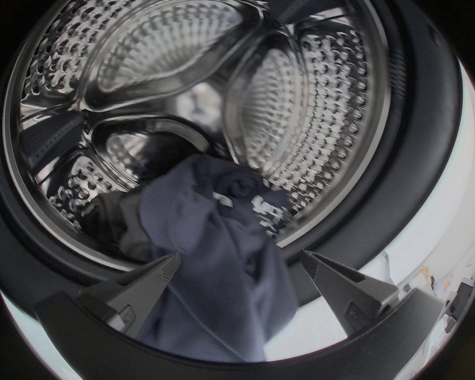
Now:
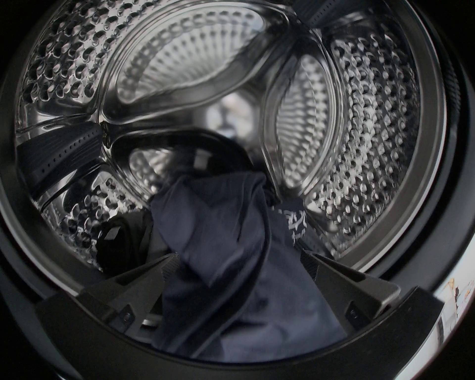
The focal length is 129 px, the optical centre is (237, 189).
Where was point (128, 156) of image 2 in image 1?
[105, 140]
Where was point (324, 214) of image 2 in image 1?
[285, 191]
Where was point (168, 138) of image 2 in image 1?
[143, 124]
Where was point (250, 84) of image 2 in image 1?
[218, 75]
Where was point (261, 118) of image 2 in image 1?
[226, 106]
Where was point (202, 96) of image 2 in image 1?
[175, 86]
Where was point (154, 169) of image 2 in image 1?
[130, 152]
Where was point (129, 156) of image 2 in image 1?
[107, 141]
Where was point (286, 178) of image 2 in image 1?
[249, 160]
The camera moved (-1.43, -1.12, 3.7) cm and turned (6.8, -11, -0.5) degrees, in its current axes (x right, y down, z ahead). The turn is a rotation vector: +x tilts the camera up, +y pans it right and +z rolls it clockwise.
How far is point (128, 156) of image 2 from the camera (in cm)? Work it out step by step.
Match in image 1: (105, 140)
Lens distortion: too large to triangulate
Depth by eye ≈ 18.6 cm
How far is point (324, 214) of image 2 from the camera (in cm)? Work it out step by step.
Match in image 1: (285, 191)
Lens distortion: too large to triangulate
Depth by eye ≈ 25.5 cm
